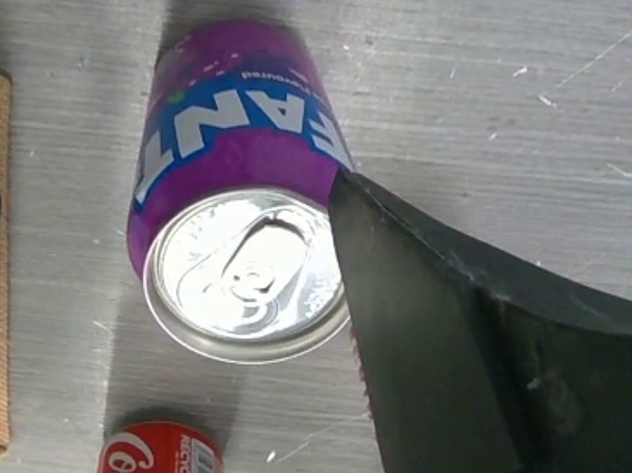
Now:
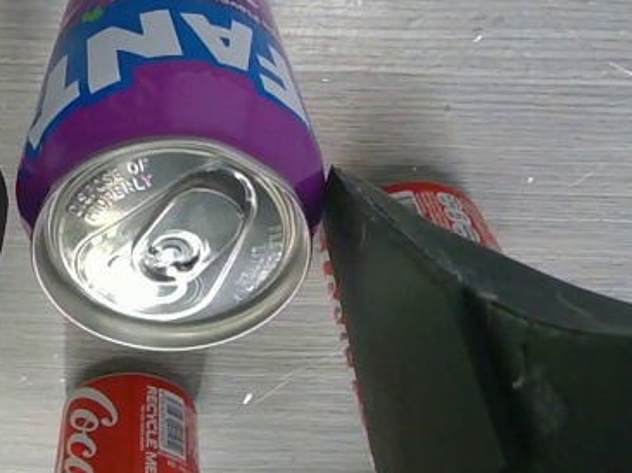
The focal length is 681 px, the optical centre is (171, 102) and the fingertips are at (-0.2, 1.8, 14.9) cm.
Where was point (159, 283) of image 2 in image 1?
[244, 304]
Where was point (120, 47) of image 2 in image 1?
[201, 121]
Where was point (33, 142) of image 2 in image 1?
[136, 199]
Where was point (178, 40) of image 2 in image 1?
[245, 113]
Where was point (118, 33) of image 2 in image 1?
[198, 111]
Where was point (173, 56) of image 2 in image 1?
[243, 125]
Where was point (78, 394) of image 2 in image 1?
[116, 438]
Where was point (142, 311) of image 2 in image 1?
[229, 330]
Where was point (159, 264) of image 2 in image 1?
[243, 290]
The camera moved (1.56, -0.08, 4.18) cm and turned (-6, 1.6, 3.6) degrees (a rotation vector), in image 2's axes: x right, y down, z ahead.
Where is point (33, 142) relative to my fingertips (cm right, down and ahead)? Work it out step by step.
In image 1: (136, 199)
Lens distortion: small
Without the rotation = (136, 199) rotated by (6, -1.6, -3.6) degrees = (121, 130)
Disparity in x = 121 - 33 = 88 px
Pixels from centre = 121 - 171 = -50 px
Depth = (focal length × move right - pixels from centre × move ahead) / disparity = (681 × 1.56 - (-50) × 4.18) / 88 = (1062.36 - (-209)) / 88 = 1271.36 / 88 = 14.4 cm
Right of the camera = (x - centre x) × depth / focal length = (33 - 171) × 14.4 / 681 = -2.9 cm
Down from the camera = (y - centre y) × depth / focal length = (142 - 102) × 14.4 / 681 = 0.8 cm
From the fingertips = (right, down, depth) - fingertips = (-2.9, 0.8, 14.4) - (-0.2, 1.8, 14.9) = (-2.7, -1.0, -0.5) cm
Between the fingers? maybe
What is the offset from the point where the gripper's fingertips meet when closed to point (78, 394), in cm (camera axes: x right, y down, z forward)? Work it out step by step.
In image 1: (116, 438)
Lens distortion: small
Without the rotation = (116, 438) rotated by (6, -1.6, -3.6) degrees = (118, 357)
Disparity in x = 118 - 78 = 40 px
Pixels from centre = 118 - 171 = -53 px
Depth = (focal length × move right - pixels from centre × move ahead) / disparity = (681 × 1.56 - (-53) × 4.18) / 40 = (1062.36 - (-221.54)) / 40 = 1283.9 / 40 = 32.1 cm
Right of the camera = (x - centre x) × depth / focal length = (78 - 171) × 32.1 / 681 = -4.4 cm
Down from the camera = (y - centre y) × depth / focal length = (394 - 102) × 32.1 / 681 = 13.8 cm
From the fingertips = (right, down, depth) - fingertips = (-4.4, 13.8, 32.1) - (-0.2, 1.8, 14.9) = (-4.2, 12.0, 17.2) cm
Between the fingers? no
